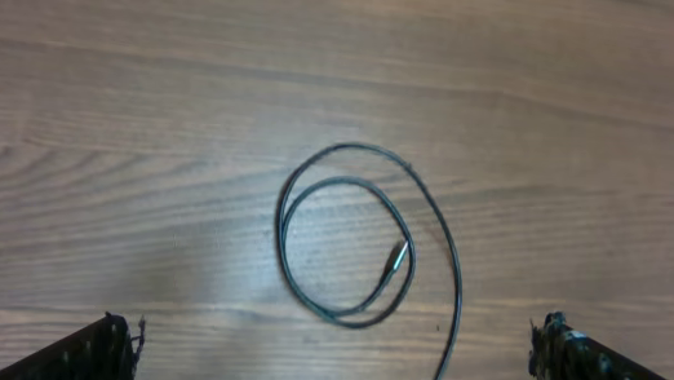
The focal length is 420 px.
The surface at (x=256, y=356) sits 13.4in from the camera.
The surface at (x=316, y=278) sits 14.4in from the camera.
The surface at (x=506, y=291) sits 16.2in from the camera.
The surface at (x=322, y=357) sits 14.0in from the camera.
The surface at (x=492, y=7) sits 18.9in from the camera.
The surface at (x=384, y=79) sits 16.6in from the camera.
